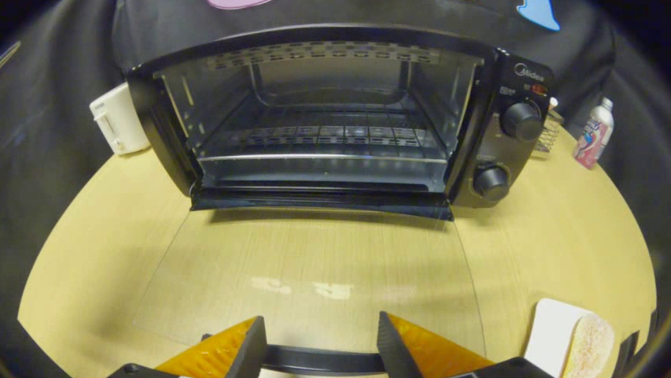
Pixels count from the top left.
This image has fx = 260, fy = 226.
**which of point column 473, row 229 and point column 537, row 302 does the camera see from farther away**
point column 473, row 229

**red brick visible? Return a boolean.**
False

**Give the pixel coordinates of a black toaster oven.**
column 510, row 97

**point column 309, row 242 or point column 422, row 304 nearer to camera**
point column 422, row 304

